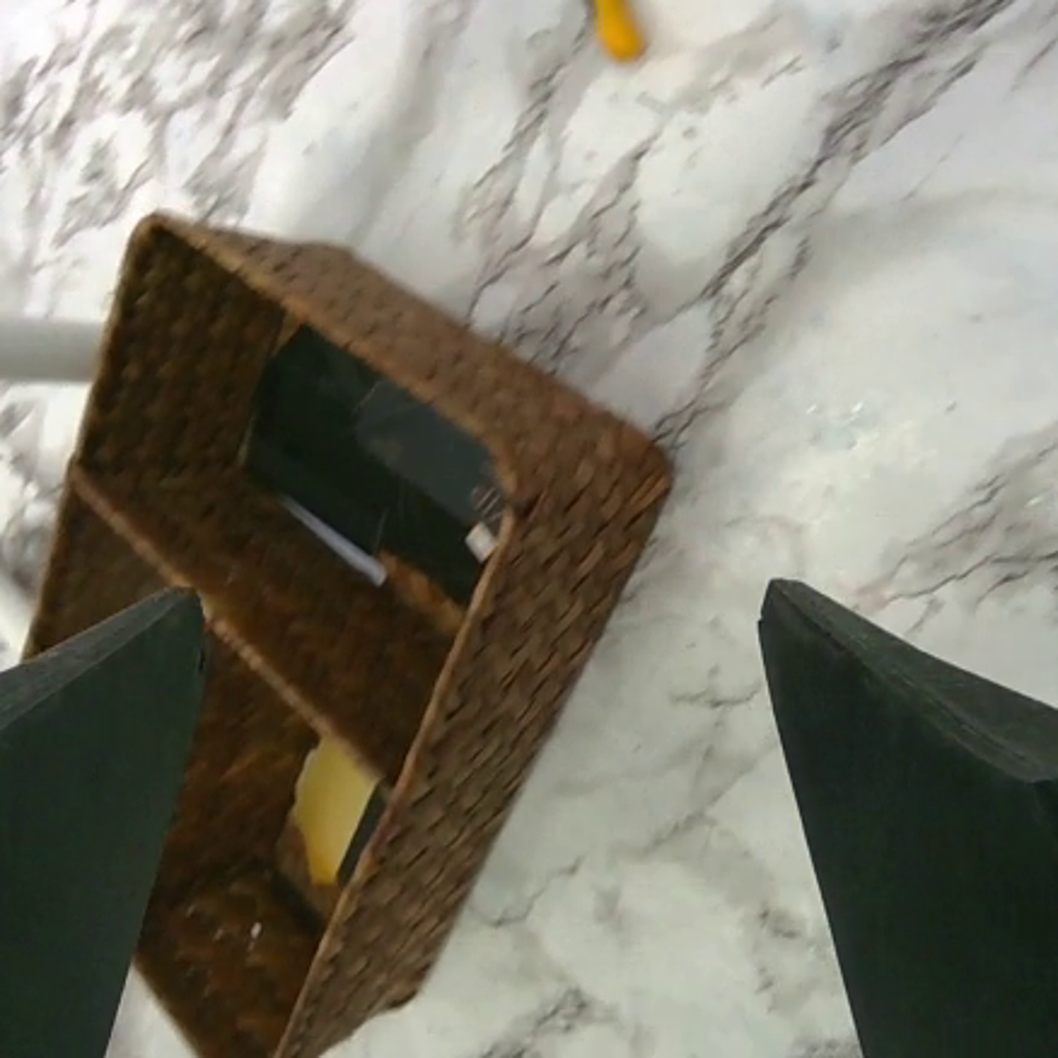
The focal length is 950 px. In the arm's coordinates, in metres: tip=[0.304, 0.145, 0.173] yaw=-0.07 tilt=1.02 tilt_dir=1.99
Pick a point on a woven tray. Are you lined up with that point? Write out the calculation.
Woven tray: at (445, 694)
Where the gripper would land if lowered vertically: (828, 539)
Gap right in the image ≈ -0.077 m
Gap up in the image ≈ -0.039 m
Image right, in the arm's axes = (cos(yaw), sin(yaw)) = (cos(-0.07), sin(-0.07)) = (0.998, -0.070)
Image up, in the arm's axes = (-sin(yaw), cos(yaw)) = (0.070, 0.998)
Move = gap right × image right + gap up × image up = -0.077 × (0.998, -0.070) + (-0.039) × (0.070, 0.998) = (-0.080, -0.034) m
New position = tip + move = (0.304, 0.145) + (-0.080, -0.034) = (0.224, 0.111) m
Length of the move = √((-0.080)² + (-0.034)²) = 0.087 m
Lined up (within 0.02 m)? 0.087 ≥ 0.02, so no
